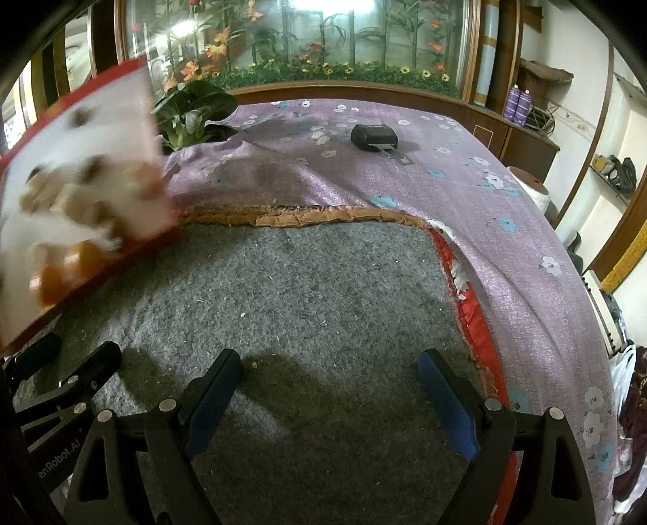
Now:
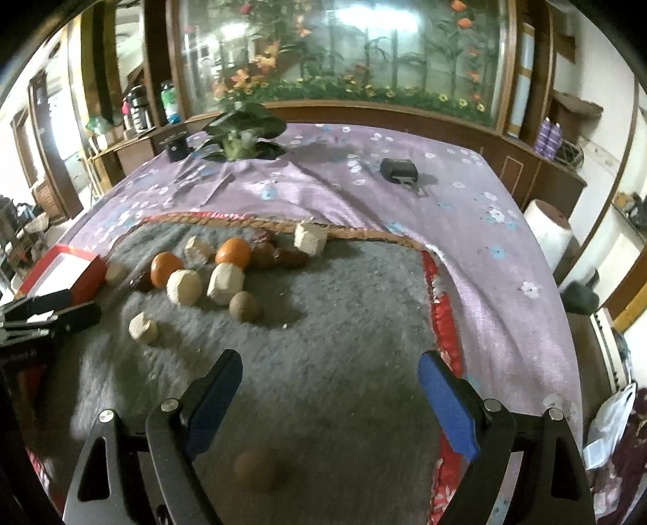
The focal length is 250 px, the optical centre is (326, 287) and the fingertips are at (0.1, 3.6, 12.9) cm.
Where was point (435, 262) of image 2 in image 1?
[446, 242]
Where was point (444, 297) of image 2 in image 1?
[470, 290]
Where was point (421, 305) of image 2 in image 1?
[443, 306]
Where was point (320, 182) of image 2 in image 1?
[280, 158]
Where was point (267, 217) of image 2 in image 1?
[218, 207]
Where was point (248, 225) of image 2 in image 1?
[192, 221]
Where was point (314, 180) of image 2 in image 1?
[273, 157]
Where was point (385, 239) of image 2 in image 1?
[378, 217]
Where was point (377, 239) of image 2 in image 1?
[368, 218]
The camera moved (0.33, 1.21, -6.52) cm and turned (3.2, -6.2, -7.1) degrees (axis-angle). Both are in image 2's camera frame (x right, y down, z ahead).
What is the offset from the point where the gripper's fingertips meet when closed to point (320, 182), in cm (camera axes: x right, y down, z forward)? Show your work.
Same point in image 1: (280, 158)
Lens distortion: too large to triangulate
Depth: about 28.9 cm
Right of the camera: about -0.8 cm
Down from the camera: about -12.9 cm
Offset = (right, down, depth) - fingertips = (-0.8, -12.9, 28.9) - (0.1, 3.6, 12.9) = (-0.9, -16.5, 16.0) cm
Is that point where the fingertips would close? no
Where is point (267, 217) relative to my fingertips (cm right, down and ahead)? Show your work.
Same point in image 1: (218, 207)
Lens distortion: too large to triangulate
Depth: about 26.0 cm
Right of the camera: about -6.4 cm
Down from the camera: about -7.6 cm
Offset = (right, down, depth) - fingertips = (-6.4, -7.6, 26.0) - (0.1, 3.6, 12.9) = (-6.5, -11.2, 13.1) cm
Is that point where the fingertips would close? no
